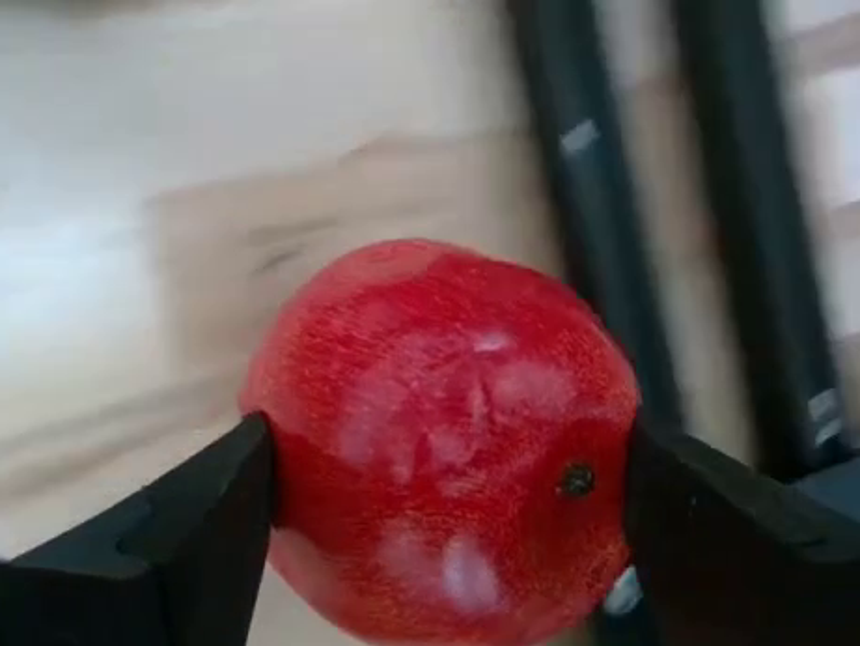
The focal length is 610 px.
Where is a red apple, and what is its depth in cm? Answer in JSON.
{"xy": [444, 389], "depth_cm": 9.0}
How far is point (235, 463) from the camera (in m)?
0.084
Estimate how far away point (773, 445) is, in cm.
17.7
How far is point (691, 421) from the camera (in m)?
0.176
